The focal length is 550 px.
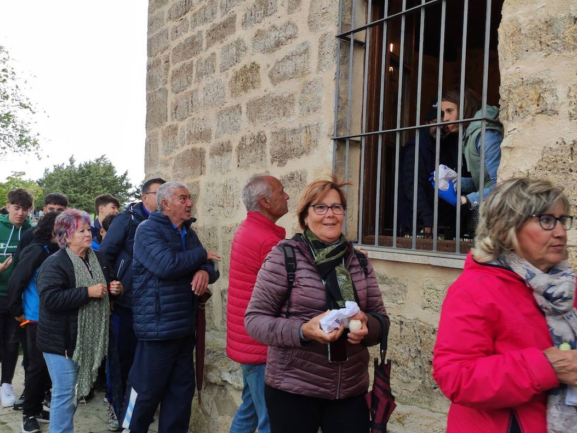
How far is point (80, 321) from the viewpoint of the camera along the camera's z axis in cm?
350

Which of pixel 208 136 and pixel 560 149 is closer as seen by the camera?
pixel 560 149

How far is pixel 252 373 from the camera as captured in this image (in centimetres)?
279

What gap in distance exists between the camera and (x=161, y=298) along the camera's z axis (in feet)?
11.2

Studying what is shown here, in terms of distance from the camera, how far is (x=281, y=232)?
2877 mm

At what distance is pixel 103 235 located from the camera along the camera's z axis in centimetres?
549

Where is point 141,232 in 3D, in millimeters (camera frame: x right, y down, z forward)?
(-912, 97, 3448)

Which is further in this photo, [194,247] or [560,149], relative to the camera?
[194,247]

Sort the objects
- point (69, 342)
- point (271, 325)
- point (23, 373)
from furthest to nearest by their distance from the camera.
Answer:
1. point (23, 373)
2. point (69, 342)
3. point (271, 325)

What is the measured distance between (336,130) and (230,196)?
1256 millimetres

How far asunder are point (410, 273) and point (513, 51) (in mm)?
1172

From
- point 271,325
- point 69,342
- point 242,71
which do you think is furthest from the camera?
point 242,71

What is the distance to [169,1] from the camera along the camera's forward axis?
5.16 m

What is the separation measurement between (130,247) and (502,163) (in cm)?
272

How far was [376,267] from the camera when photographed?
3.01 meters

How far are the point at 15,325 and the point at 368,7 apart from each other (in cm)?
377

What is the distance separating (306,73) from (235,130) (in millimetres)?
892

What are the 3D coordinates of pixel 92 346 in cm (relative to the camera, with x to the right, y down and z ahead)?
(-125, 82, 357)

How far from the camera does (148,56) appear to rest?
553cm

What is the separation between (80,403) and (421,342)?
3247mm

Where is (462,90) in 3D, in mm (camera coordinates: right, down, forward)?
(822, -596, 2579)

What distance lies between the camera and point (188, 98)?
4.81 m

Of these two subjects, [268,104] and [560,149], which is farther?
[268,104]
